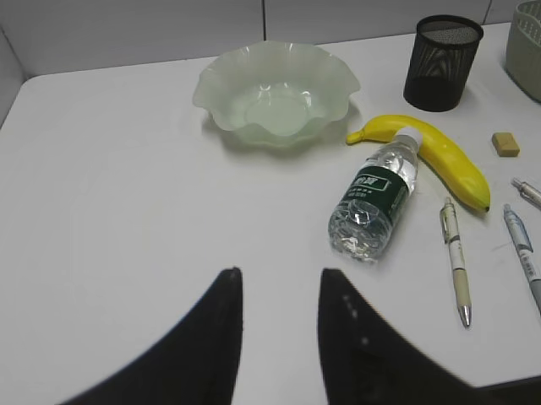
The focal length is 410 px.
(1) How do the point at (x=329, y=170) and the point at (x=508, y=308) compare, which is closer to the camera?
Solution: the point at (x=508, y=308)
(2) How far away from the viewer does the point at (x=38, y=250) sit?
Solution: ~17.1 in
(3) How far would I have to move to get from the point at (x=508, y=308) to the point at (x=510, y=179) in a straight line?
Solution: ~6.8 in
(4) The point at (x=437, y=40) and the point at (x=510, y=179): which one is nearer to the camera?
Solution: the point at (x=510, y=179)
(5) What's the depth to the point at (x=267, y=194)?
Solution: ~18.7 in
(6) Distance from camera to the point at (x=188, y=356): does it exceed 5 in? Yes or no?
Solution: no
